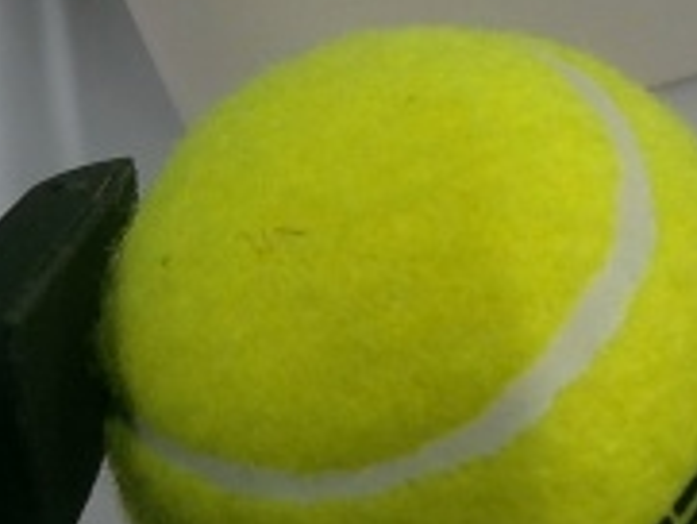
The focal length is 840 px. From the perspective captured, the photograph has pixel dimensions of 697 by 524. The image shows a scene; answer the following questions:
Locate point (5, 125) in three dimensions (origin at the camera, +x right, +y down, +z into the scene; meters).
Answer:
(-0.103, -0.041, 0.251)

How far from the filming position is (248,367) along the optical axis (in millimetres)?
73

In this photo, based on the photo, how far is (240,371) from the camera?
7.3 cm

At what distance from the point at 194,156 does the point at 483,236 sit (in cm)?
3.3

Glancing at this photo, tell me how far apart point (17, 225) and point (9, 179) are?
0.558 ft

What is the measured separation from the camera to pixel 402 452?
0.219 feet

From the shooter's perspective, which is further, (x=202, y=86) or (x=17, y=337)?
(x=202, y=86)

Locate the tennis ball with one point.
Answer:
(440, 364)

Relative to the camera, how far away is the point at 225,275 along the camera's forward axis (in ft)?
0.251

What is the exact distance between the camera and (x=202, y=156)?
3.35 inches

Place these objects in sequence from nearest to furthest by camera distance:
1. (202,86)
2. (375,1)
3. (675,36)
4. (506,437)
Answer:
(506,437)
(375,1)
(202,86)
(675,36)

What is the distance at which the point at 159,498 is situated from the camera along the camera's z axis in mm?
77

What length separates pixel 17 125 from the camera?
9.87 inches

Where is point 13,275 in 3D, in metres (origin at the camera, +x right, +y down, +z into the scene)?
(-0.031, 0.001, 0.077)

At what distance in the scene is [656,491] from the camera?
0.066 m

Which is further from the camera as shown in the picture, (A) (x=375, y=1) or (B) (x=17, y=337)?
(A) (x=375, y=1)

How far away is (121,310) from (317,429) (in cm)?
2.7

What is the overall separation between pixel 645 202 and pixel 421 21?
115 millimetres
